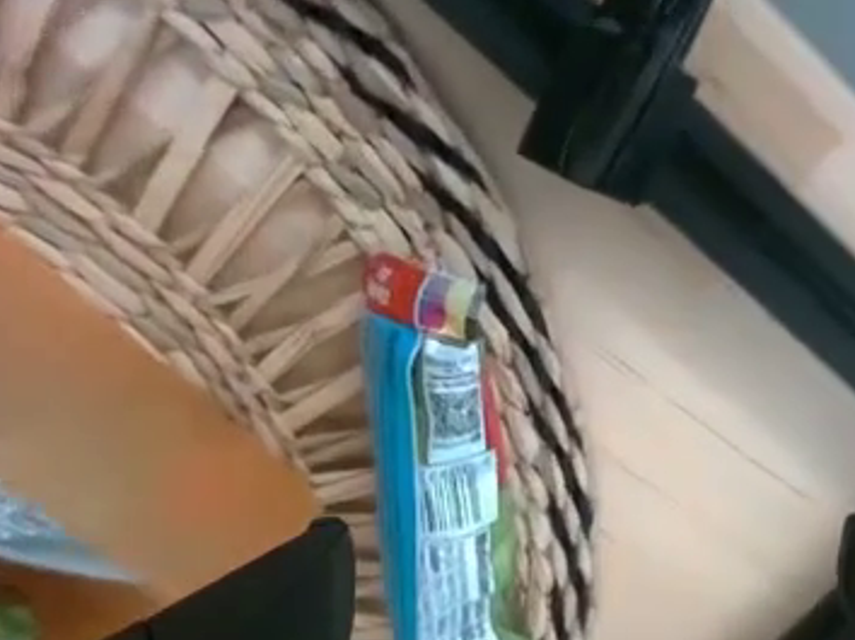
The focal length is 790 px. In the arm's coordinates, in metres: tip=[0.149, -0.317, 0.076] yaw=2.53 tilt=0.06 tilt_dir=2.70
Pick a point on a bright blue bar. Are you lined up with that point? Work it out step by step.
Bright blue bar: pixel (445, 532)
Where the gripper would land: (569, 387)
Error right in the picture ≈ -0.029 m
Error up in the picture ≈ -0.024 m
Picture right, in the arm's axes = (cos(yaw), sin(yaw)) = (cos(2.53), sin(2.53)) = (-0.819, 0.574)
Picture up, in the arm's axes = (-sin(yaw), cos(yaw)) = (-0.574, -0.819)
Move = error right × picture right + error up × picture up = -0.029 × (-0.819, 0.574) + (-0.024) × (-0.574, -0.819) = (0.038, 0.003) m
Goal = tip + move = (0.149, -0.317) + (0.038, 0.003) = (0.187, -0.314) m
Distance to move = √(0.038² + 0.003²) = 0.038 m
Lined up (within 0.02 m)? 0.038 ≥ 0.02, so no
